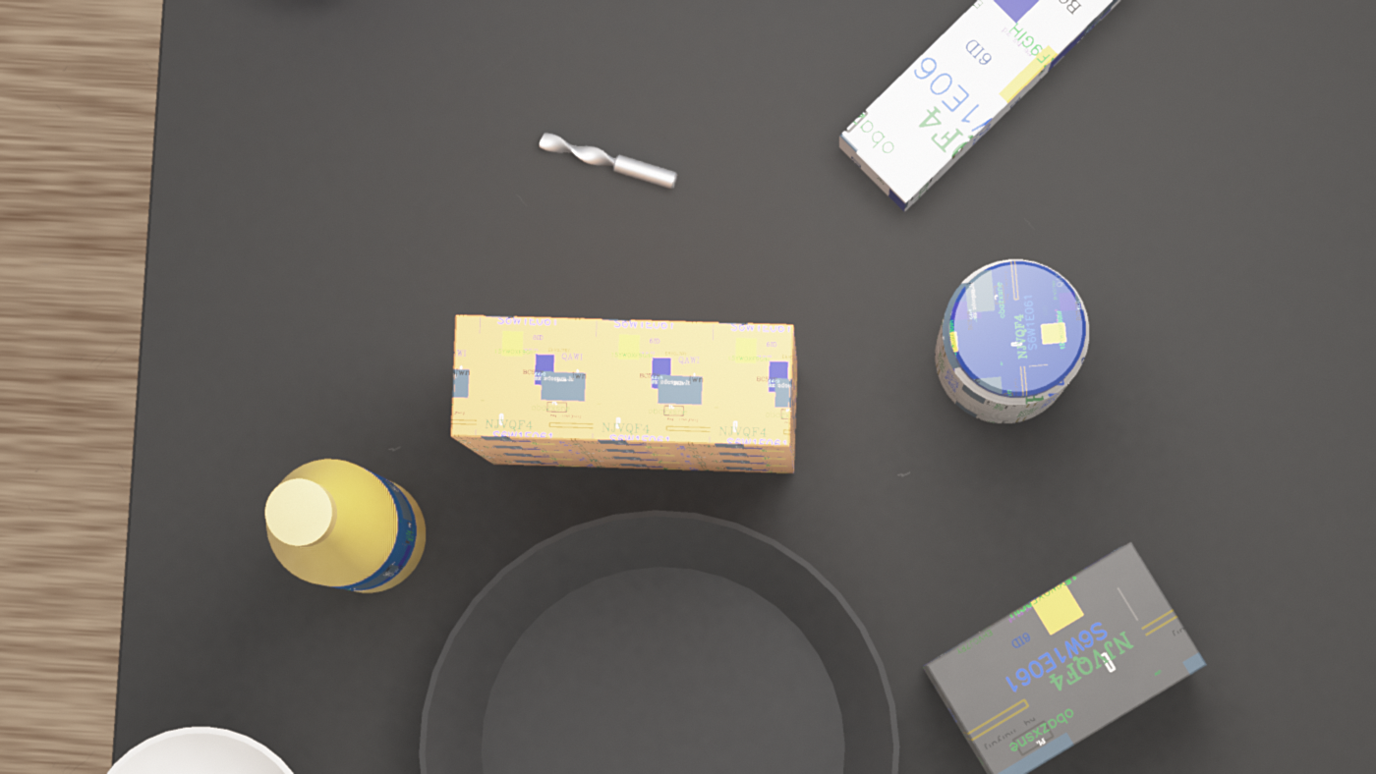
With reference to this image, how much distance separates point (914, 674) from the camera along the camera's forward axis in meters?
1.744

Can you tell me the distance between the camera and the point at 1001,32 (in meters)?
1.733

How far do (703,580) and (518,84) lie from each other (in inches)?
10.86

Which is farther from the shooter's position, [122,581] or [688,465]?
[122,581]

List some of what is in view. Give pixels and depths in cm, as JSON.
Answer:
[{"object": "jar", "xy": [1010, 341], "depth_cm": 161.3}]

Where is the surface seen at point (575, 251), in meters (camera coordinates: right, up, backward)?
(-0.058, 0.070, -1.770)

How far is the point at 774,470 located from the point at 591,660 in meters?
0.135

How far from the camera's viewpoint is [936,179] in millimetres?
1756

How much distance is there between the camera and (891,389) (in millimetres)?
1757

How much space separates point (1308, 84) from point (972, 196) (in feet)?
0.600

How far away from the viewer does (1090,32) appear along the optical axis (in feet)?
5.803

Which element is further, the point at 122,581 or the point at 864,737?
the point at 122,581

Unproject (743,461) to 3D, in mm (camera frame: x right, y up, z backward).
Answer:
(27, -36, -1672)

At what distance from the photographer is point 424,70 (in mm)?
1782

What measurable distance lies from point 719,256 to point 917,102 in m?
0.131

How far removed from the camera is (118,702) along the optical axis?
1760mm

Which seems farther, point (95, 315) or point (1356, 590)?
point (95, 315)

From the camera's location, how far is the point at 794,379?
1.671 metres
